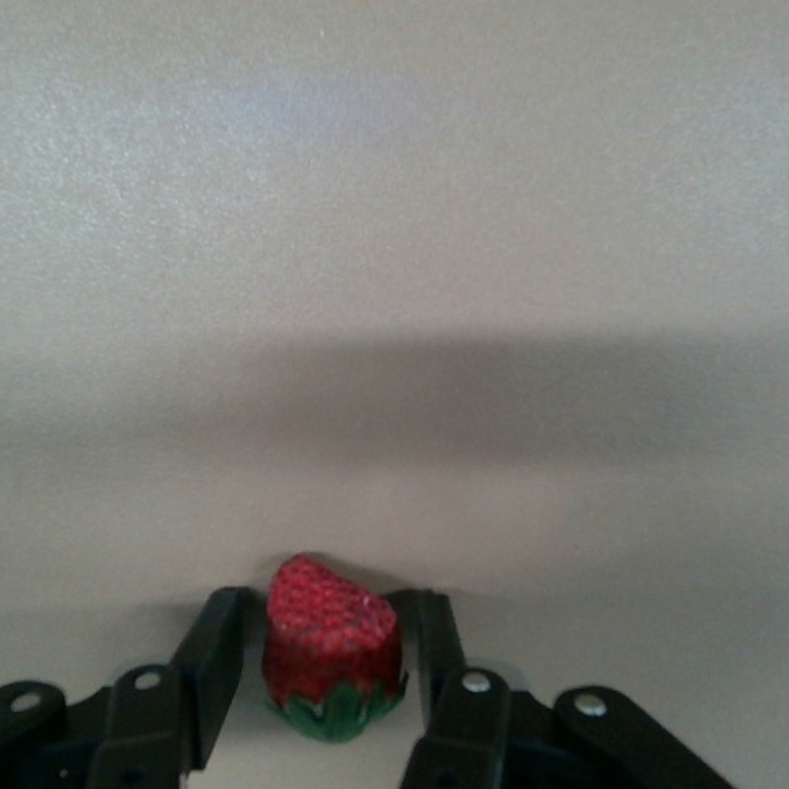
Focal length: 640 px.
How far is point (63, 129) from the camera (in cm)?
13.6
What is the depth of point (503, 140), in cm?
13.9
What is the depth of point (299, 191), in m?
0.140
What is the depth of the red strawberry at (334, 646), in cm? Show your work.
Physical size ≈ 3.3 cm
Endpoints: (334, 574), (334, 740)
Size in the image = 740 - 574 = 166 px
Depth = focal length * physical size / size in the image = 640 * 3.3 / 166 = 12.7 cm
